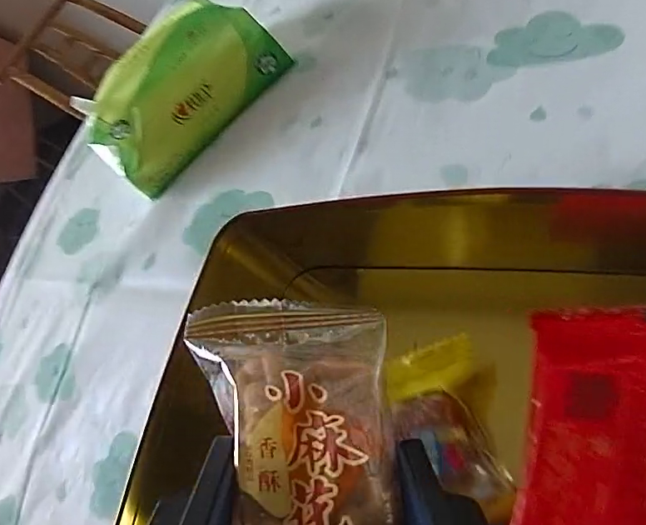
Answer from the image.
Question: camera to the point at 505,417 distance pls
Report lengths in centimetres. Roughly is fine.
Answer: The z-distance from the camera to the point at 505,417 is 15 cm.

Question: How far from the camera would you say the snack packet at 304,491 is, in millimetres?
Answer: The distance from the camera to the snack packet at 304,491 is 102 mm.

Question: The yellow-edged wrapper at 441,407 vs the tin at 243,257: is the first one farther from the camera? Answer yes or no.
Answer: no

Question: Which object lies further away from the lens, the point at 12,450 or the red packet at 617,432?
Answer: Out of the point at 12,450 and the red packet at 617,432, the one further from the camera is the point at 12,450.

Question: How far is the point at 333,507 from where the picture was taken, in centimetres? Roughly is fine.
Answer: From where the picture was taken, the point at 333,507 is about 10 cm away.

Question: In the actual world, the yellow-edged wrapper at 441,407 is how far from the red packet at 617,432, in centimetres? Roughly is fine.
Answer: distance from the yellow-edged wrapper at 441,407 to the red packet at 617,432 is roughly 5 cm

